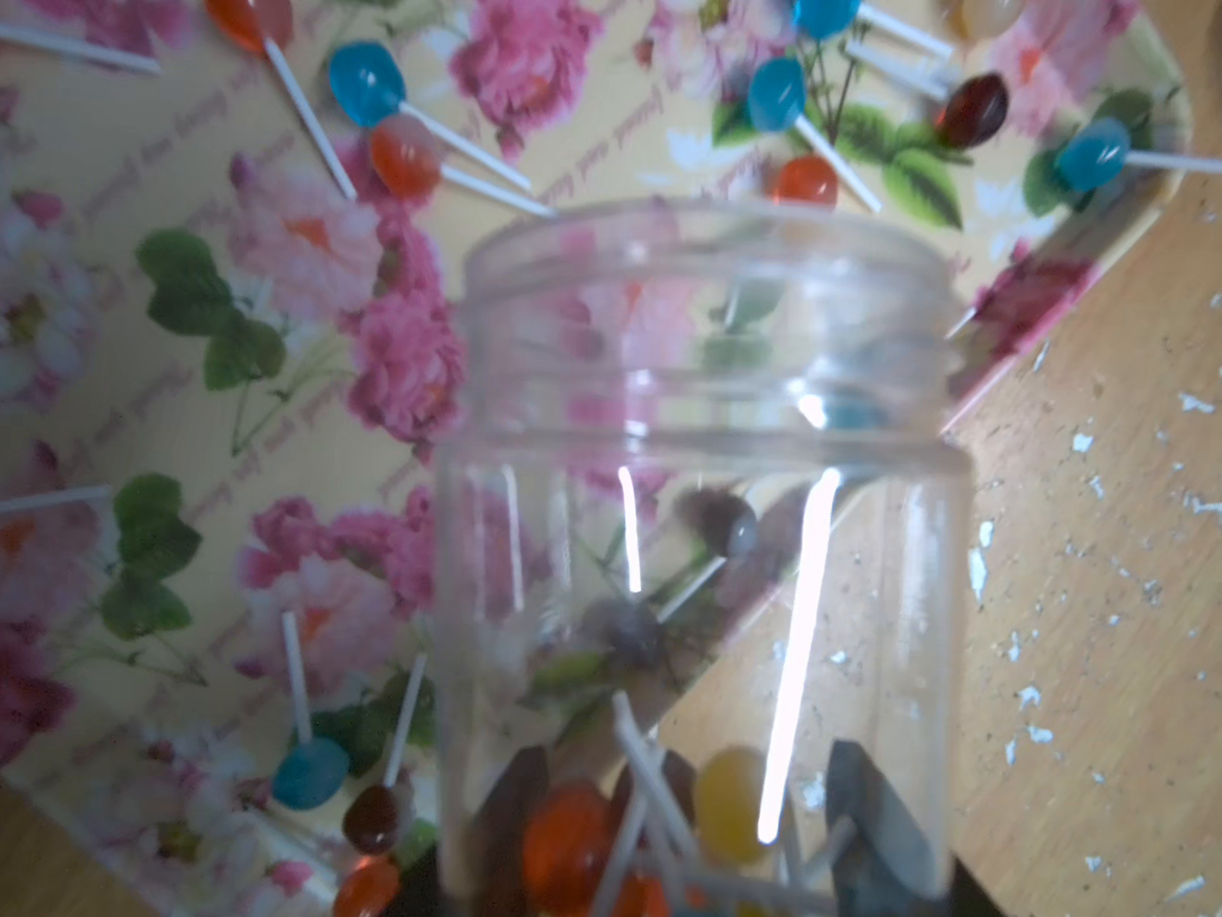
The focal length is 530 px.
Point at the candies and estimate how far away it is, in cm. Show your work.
Position in the image: (365, 82)
Endpoints: (336, 100), (395, 64)
Size in pixels = sqrt((395 - 336)^2 + (100 - 64)^2) = 69 px
True size ≈ 1.4 cm
Depth = focal length * true size / size in pixels = 530 * 1.4 / 69 = 10.8 cm
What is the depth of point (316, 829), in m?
0.125
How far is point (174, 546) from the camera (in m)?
0.118
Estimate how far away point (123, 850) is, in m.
0.118
